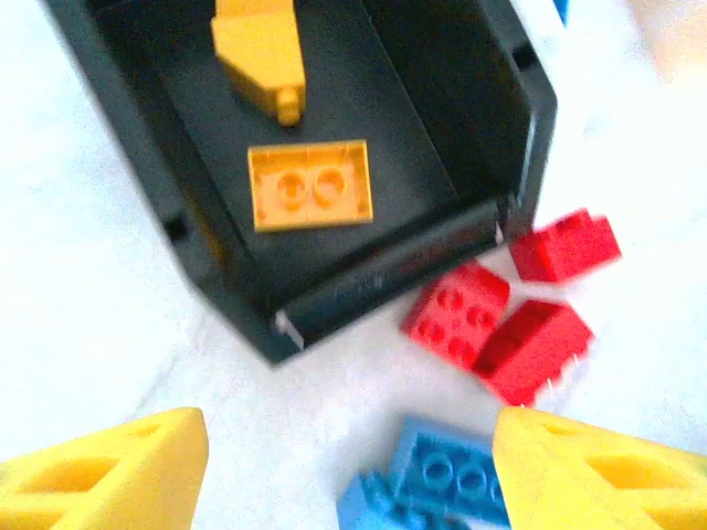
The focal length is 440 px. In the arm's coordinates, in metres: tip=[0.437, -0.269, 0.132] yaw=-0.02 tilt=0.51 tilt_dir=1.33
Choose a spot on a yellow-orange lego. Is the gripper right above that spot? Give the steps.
Yellow-orange lego: at (305, 184)
Spot straight below the gripper: (320, 351)
Gap right in the image ≈ -0.007 m
Gap up in the image ≈ 0.072 m
Image right, in the arm's axes = (cos(yaw), sin(yaw)) = (cos(-0.02), sin(-0.02)) = (1.000, -0.020)
Image up, in the arm's axes = (-sin(yaw), cos(yaw)) = (0.020, 1.000)
Move = gap right × image right + gap up × image up = -0.007 × (1.000, -0.020) + 0.072 × (0.020, 1.000) = (-0.006, 0.072) m
Goal = tip + move = (0.437, -0.269) + (-0.006, 0.072) = (0.431, -0.197) m
Length of the move = √((-0.006)² + 0.072²) = 0.072 m
Lined up (within 0.02 m)? 0.072 ≥ 0.02, so no
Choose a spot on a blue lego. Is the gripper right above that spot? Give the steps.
Blue lego: at (443, 475)
Spot straight below the gripper: (320, 351)
Gap right in the image ≈ 0.052 m
Gap up in the image ≈ -0.052 m
Image right, in the arm's axes = (cos(yaw), sin(yaw)) = (cos(-0.02), sin(-0.02)) = (1.000, -0.020)
Image up, in the arm's axes = (-sin(yaw), cos(yaw)) = (0.020, 1.000)
Move = gap right × image right + gap up × image up = 0.052 × (1.000, -0.020) + (-0.052) × (0.020, 1.000) = (0.051, -0.053) m
Goal = tip + move = (0.437, -0.269) + (0.051, -0.053) = (0.488, -0.322) m
Length of the move = √(0.051² + (-0.053)²) = 0.074 m
Lined up (within 0.02 m)? 0.074 ≥ 0.02, so no
